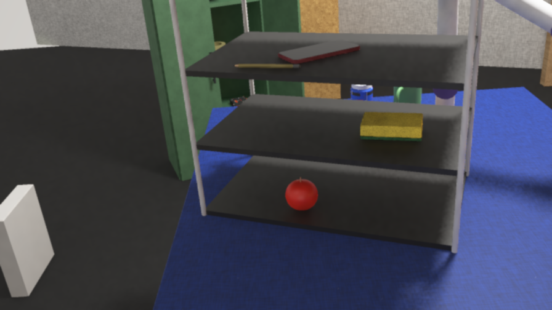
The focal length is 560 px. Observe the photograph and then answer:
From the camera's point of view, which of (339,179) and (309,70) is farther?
(339,179)

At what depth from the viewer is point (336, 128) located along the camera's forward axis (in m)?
1.13

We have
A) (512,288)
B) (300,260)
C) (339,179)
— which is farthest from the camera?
(339,179)

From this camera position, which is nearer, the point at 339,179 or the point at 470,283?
the point at 470,283

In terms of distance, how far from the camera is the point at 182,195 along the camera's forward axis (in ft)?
9.10

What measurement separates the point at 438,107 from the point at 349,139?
0.815 ft

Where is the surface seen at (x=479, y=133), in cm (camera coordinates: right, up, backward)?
(52.8, 5.5, -144.3)

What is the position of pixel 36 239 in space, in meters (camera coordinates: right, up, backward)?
(-0.961, -0.340, -2.235)

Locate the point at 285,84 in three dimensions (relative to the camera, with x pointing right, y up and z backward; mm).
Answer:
(48, 353, -2789)

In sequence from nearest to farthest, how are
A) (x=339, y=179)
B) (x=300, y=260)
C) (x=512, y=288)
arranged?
1. (x=512, y=288)
2. (x=300, y=260)
3. (x=339, y=179)

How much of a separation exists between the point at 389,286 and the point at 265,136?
15.08 inches

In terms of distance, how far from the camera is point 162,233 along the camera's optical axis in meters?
2.48

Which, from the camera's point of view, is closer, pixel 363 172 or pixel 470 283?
pixel 470 283

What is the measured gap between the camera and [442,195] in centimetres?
115.8

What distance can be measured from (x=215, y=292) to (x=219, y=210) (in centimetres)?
25.1

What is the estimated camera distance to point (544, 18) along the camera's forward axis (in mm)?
1137

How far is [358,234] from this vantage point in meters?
1.06

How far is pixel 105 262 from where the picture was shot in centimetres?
231.1

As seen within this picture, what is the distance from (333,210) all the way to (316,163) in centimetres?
21.5

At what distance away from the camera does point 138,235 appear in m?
2.47

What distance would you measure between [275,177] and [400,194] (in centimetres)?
28.7

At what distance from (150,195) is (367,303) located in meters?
2.06

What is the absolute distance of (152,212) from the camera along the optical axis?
8.690 feet
